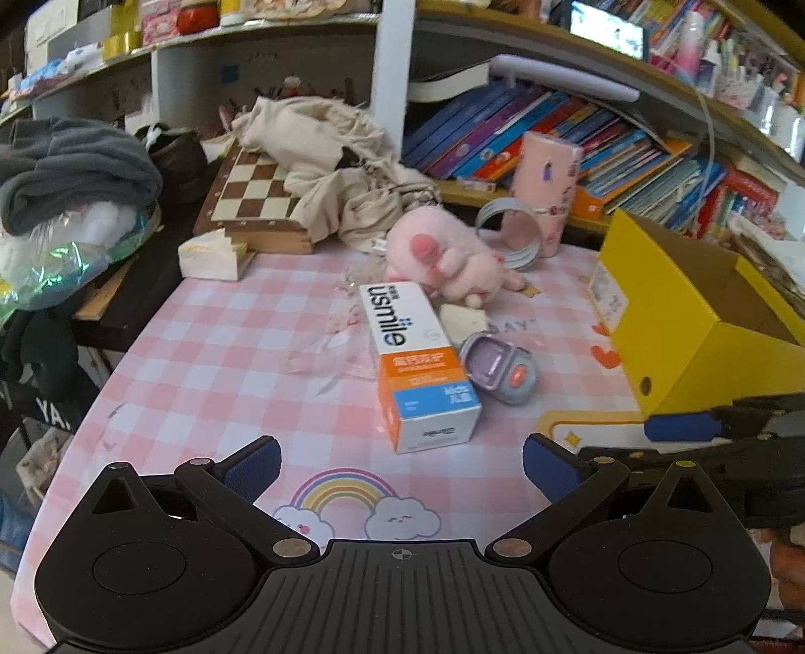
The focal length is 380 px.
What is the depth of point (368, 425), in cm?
26.0
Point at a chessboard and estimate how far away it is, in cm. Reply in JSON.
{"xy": [247, 200], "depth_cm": 39.6}
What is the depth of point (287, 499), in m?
0.21
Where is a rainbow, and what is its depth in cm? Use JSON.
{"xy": [365, 487], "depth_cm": 22.4}
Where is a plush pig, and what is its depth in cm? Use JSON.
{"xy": [431, 248], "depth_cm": 28.3}
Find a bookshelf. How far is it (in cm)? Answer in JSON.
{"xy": [591, 55], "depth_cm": 39.4}
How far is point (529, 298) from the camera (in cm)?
40.6
